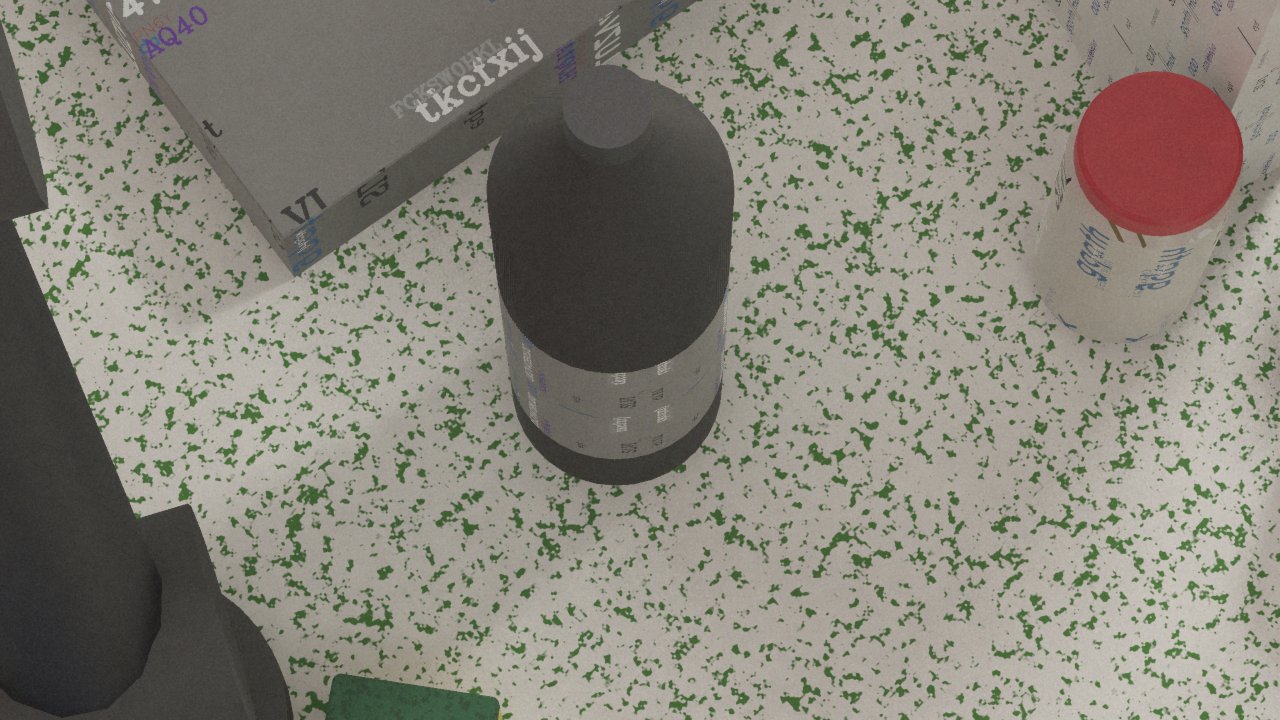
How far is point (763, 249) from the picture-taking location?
1.458 m

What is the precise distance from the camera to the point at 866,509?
142.3 cm

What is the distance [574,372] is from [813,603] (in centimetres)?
18.4

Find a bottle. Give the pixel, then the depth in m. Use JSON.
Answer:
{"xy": [613, 273], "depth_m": 1.194}

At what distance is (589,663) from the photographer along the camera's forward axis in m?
1.403

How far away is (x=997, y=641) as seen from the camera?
4.611ft

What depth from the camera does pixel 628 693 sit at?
1400mm

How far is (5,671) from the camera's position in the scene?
120.0 cm

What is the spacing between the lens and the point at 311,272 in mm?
1455

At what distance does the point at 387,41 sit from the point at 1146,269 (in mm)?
330

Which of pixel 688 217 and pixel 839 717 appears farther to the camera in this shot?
pixel 839 717

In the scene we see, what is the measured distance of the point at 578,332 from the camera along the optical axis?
1.238 meters

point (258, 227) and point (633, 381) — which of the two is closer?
point (633, 381)

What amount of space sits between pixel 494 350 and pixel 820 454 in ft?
0.471

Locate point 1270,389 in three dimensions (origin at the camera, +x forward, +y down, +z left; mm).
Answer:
(1438, 12, -264)

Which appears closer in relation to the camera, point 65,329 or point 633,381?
point 633,381

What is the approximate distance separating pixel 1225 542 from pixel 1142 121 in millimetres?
199

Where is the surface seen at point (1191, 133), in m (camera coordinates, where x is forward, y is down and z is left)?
(1.319, -0.087, -0.212)
